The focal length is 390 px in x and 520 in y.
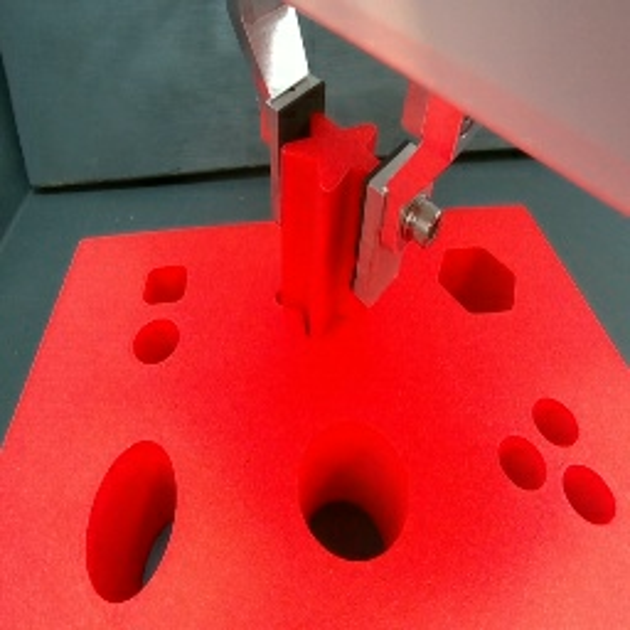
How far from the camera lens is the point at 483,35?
0.064 metres

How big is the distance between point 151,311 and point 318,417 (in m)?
0.080

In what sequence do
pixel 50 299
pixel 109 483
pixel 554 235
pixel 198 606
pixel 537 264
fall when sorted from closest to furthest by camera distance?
pixel 198 606
pixel 109 483
pixel 537 264
pixel 50 299
pixel 554 235

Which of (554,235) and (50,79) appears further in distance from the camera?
(50,79)

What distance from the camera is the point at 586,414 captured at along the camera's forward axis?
0.133m

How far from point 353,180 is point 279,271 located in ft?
0.199

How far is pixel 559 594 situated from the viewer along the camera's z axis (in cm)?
10.4

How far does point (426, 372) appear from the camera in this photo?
144mm

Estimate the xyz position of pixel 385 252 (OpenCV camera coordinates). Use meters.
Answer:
(0.025, -0.016, 0.125)

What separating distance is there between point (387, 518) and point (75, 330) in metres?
0.136

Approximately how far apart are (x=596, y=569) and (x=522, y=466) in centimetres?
2.9

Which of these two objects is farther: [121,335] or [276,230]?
[276,230]

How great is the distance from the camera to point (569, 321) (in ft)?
0.513

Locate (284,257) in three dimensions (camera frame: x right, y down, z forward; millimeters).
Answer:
(-9, -17, 144)

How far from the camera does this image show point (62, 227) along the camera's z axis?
0.908ft

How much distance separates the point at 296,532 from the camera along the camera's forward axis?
0.113m

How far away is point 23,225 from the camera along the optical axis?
0.280 meters

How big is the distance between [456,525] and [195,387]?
9.3cm

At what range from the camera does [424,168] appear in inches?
4.18

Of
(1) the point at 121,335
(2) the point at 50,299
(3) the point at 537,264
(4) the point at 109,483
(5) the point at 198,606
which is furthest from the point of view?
(2) the point at 50,299

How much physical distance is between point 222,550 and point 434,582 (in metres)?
0.060

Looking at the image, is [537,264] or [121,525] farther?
[537,264]

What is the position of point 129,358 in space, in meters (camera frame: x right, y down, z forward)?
(-0.069, 0.012, 0.149)
